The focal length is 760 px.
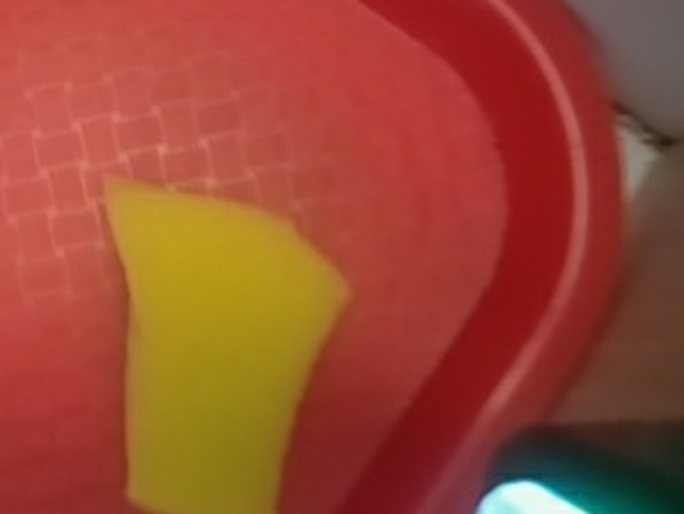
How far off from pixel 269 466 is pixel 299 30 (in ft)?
0.31

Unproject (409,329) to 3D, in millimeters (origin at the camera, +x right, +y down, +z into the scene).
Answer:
(15, 16, 170)

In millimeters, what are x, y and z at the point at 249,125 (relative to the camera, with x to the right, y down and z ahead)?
(-19, -28, 162)

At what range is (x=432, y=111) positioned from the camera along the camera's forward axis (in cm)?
17.2

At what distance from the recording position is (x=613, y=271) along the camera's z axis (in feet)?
0.55

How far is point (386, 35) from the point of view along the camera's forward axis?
0.17 m

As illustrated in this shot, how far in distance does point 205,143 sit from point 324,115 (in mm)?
26

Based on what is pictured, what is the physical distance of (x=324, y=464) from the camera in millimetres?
166

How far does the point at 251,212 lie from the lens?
0.527 feet

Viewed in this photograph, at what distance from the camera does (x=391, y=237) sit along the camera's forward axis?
0.17 meters

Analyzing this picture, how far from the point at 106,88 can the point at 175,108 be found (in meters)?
0.01

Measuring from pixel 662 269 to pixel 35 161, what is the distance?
129 millimetres

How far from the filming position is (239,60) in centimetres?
16.1

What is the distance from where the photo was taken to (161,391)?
0.15 m

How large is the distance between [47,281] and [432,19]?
0.10 m

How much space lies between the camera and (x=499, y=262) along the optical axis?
0.17 m

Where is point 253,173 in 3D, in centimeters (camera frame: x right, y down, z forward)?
(-1.8, -1.8, 16.2)

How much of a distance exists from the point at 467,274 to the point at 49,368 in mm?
93
